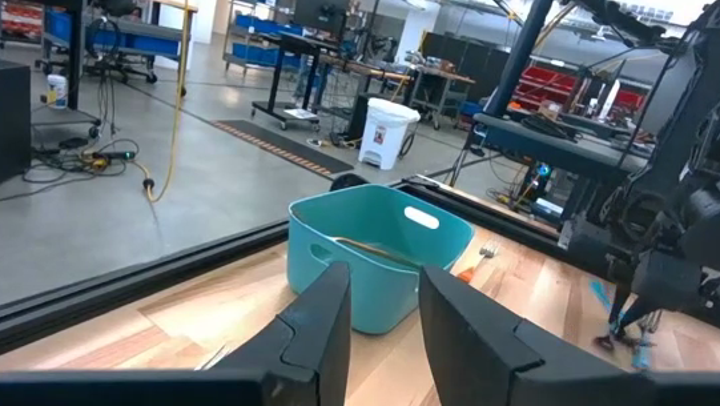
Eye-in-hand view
The spot at x=687, y=324 appears at a camera distance of 2.0 ft.
The depth of the spot at x=451, y=317 is 0.3 ft.
Comparing the spot at x=1, y=108 with the spot at x=280, y=80, the object at greater depth is the spot at x=280, y=80.
The estimated depth of the spot at x=354, y=135 from the camera is 16.5 ft.
For the spot at x=489, y=137 versus the spot at x=282, y=274, the deeper object is the spot at x=489, y=137.
